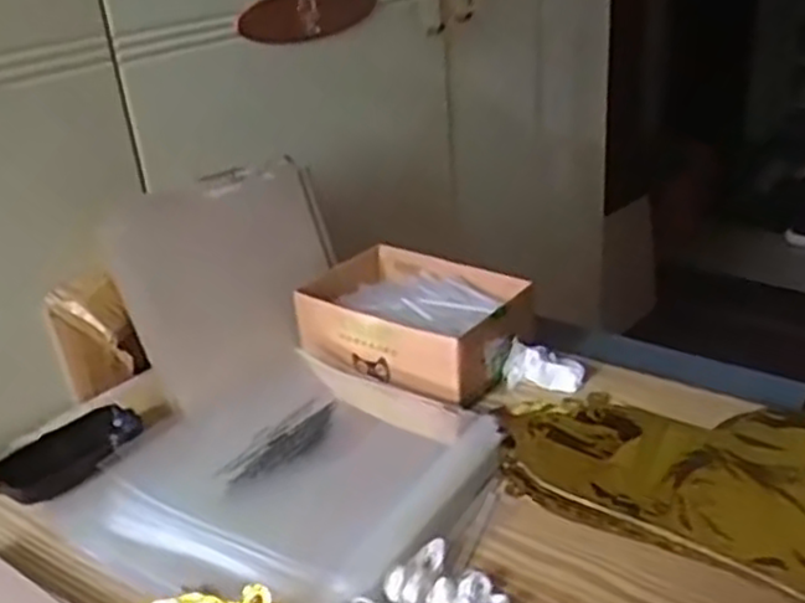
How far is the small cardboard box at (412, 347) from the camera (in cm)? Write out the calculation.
Edges: (307, 283), (530, 338)
True size ≈ 20.6 cm
Apparent size = √((530 - 307)² + (338 - 283)²) = 230 px
Focal length ≈ 870 px
Distance = focal length · true size / apparent size = 870 · 20.6 / 230 = 77.9 cm
